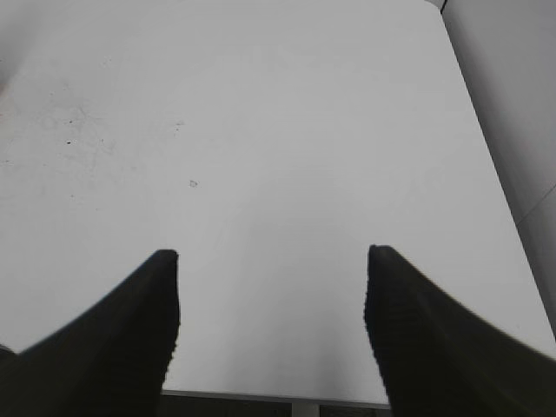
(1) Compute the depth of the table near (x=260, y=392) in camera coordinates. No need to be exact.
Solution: 30 cm
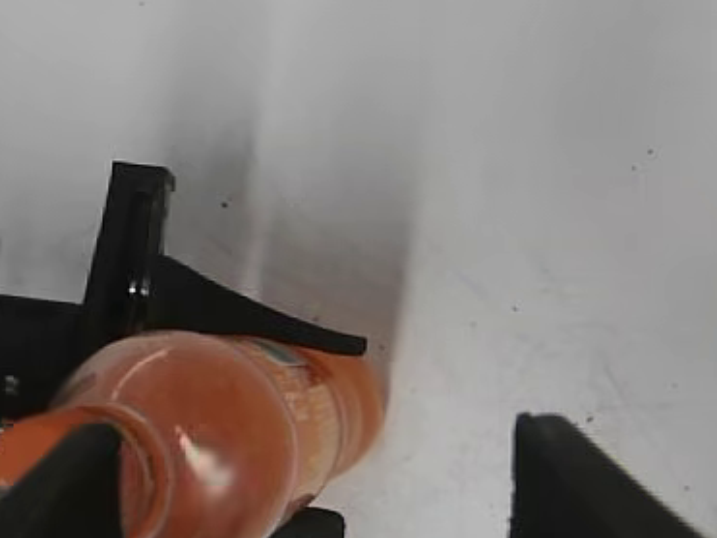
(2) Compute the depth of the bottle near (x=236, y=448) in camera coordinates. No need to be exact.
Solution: 19 cm
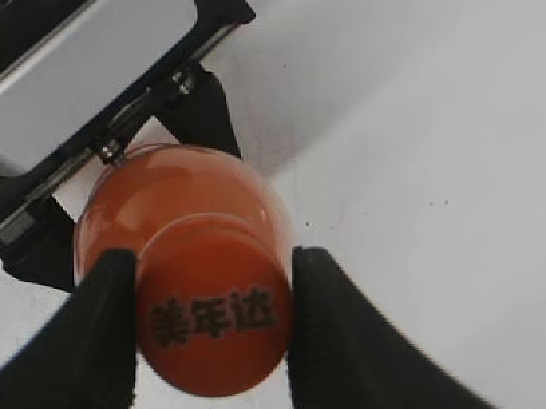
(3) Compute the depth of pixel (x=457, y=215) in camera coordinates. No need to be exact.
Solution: 38 cm
